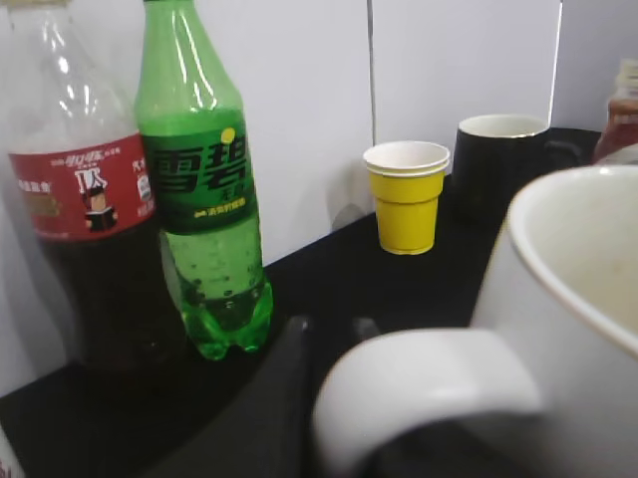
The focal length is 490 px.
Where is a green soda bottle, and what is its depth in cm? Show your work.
Position in the image: (204, 199)
Endpoints: (151, 184), (252, 169)
Size in the image = √((252 − 151)² + (184 − 169)²) = 102 px
Real size ≈ 5.6 cm
Distance from the camera = focal length × real size / size in the image = 490 × 5.6 / 102 = 26.9 cm
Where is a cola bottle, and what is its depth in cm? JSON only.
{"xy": [85, 215], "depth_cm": 23.4}
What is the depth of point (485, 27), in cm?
57.4
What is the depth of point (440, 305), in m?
0.351
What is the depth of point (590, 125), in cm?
71.7
